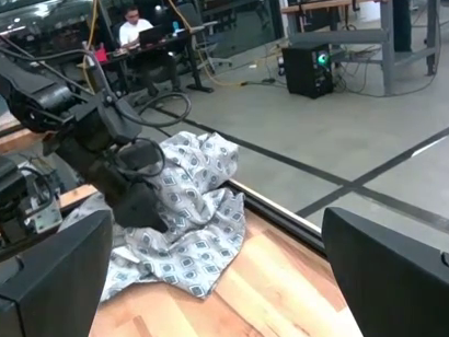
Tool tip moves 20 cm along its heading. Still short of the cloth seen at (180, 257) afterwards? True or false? true
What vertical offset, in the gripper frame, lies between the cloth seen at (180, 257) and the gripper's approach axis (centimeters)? down by 24.5 cm
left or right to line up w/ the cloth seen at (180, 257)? left
